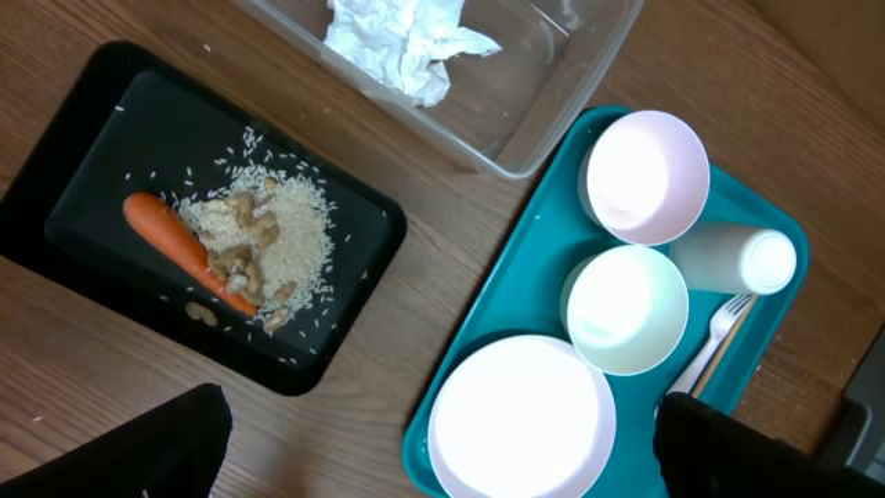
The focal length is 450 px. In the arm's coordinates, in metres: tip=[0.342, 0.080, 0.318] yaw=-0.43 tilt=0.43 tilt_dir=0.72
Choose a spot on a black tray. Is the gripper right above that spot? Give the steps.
Black tray: at (143, 123)
Where the gripper would land: (377, 264)
Gap right in the picture ≈ -0.194 m
Gap up in the picture ≈ 0.119 m
Picture right, in the arm's axes = (cos(yaw), sin(yaw)) = (cos(-0.43), sin(-0.43)) = (0.909, -0.417)
Picture up, in the arm's axes = (-sin(yaw), cos(yaw)) = (0.417, 0.909)
Move = gap right × picture right + gap up × picture up = -0.194 × (0.909, -0.417) + 0.119 × (0.417, 0.909) = (-0.127, 0.189) m
New position = tip + move = (0.342, 0.080) + (-0.127, 0.189) = (0.215, 0.269) m
Length of the move = √((-0.127)² + 0.189²) = 0.228 m
Lined up (within 0.02 m)? 0.228 ≥ 0.02, so no
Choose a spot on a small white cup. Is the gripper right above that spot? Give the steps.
Small white cup: at (643, 177)
Where the gripper would land: (377, 264)
Gap right in the picture ≈ 0.255 m
Gap up in the picture ≈ 0.085 m
Picture right, in the arm's axes = (cos(yaw), sin(yaw)) = (cos(-0.43), sin(-0.43)) = (0.909, -0.417)
Picture up, in the arm's axes = (-sin(yaw), cos(yaw)) = (0.417, 0.909)
Move = gap right × picture right + gap up × picture up = 0.255 × (0.909, -0.417) + 0.085 × (0.417, 0.909) = (0.267, -0.029) m
New position = tip + move = (0.342, 0.080) + (0.267, -0.029) = (0.609, 0.051) m
Length of the move = √(0.267² + (-0.029)²) = 0.269 m
Lined up (within 0.02 m)? 0.269 ≥ 0.02, so no
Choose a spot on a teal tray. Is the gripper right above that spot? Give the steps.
Teal tray: at (557, 237)
Where the gripper would land: (377, 264)
Gap right in the picture ≈ 0.174 m
Gap up in the picture ≈ 0.026 m
Picture right, in the arm's axes = (cos(yaw), sin(yaw)) = (cos(-0.43), sin(-0.43)) = (0.909, -0.417)
Picture up, in the arm's axes = (-sin(yaw), cos(yaw)) = (0.417, 0.909)
Move = gap right × picture right + gap up × picture up = 0.174 × (0.909, -0.417) + 0.026 × (0.417, 0.909) = (0.169, -0.049) m
New position = tip + move = (0.342, 0.080) + (0.169, -0.049) = (0.511, 0.031) m
Length of the move = √(0.169² + (-0.049)²) = 0.176 m
Lined up (within 0.02 m)? 0.176 ≥ 0.02, so no
